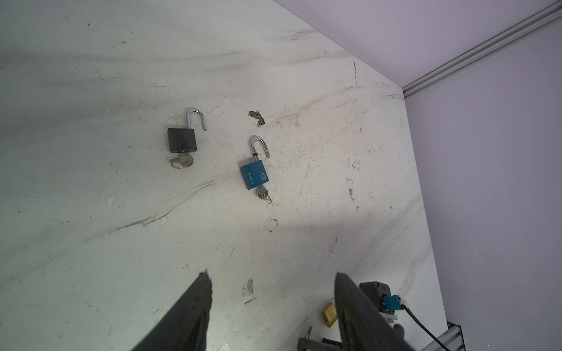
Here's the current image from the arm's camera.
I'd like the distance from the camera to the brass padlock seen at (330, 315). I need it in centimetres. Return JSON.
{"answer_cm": 32.2}

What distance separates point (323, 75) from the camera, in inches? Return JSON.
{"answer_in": 18.5}

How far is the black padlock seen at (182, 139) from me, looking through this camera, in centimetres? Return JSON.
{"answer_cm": 25.6}

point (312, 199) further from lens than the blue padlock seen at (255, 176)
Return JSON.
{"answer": true}

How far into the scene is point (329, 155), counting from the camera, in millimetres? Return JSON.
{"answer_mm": 420}

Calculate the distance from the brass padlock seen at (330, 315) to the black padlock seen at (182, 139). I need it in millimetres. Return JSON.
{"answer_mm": 338}

